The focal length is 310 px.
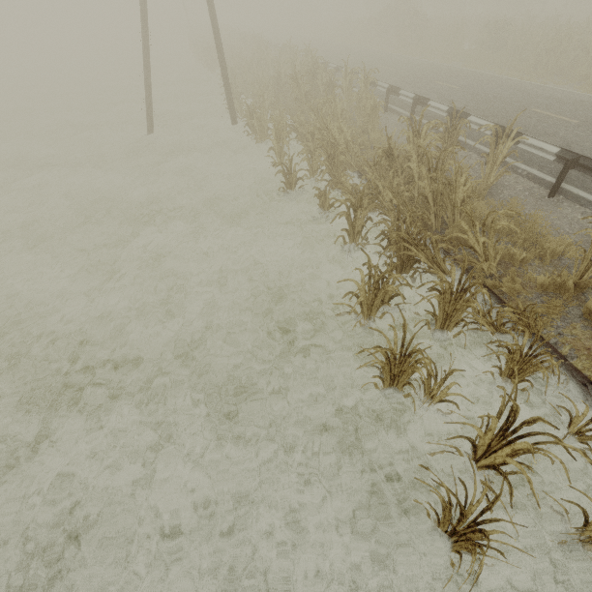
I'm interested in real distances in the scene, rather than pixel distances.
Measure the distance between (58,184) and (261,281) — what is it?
10029 mm

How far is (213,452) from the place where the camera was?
4415mm

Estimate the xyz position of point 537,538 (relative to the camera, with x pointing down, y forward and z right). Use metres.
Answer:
(2.73, 3.57, 2.71)

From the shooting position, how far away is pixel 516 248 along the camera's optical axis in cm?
552

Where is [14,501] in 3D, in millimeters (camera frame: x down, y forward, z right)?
(2729, 4107, -3751)

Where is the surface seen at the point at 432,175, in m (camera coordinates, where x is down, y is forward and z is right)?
(-2.27, 5.82, 2.57)

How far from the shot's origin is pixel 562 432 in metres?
4.01

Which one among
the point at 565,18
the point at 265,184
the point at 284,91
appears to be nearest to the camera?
the point at 265,184

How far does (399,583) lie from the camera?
11.0 ft

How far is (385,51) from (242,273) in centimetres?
2647

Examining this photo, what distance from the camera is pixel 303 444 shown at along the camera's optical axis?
4423 millimetres

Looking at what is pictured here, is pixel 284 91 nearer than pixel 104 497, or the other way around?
pixel 104 497

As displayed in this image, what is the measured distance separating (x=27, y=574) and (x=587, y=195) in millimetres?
11478

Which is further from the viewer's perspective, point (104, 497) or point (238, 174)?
point (238, 174)

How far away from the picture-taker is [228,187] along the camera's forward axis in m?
10.6

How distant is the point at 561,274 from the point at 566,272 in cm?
6

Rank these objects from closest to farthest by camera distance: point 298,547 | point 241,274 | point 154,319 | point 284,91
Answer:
point 298,547, point 154,319, point 241,274, point 284,91

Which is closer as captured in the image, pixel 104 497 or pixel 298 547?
pixel 298 547

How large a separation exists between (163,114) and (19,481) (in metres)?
19.1

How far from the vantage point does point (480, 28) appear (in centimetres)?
2232

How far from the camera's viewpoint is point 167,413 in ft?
16.0

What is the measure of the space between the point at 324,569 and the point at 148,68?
52.8ft

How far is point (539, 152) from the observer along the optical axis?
7458 millimetres
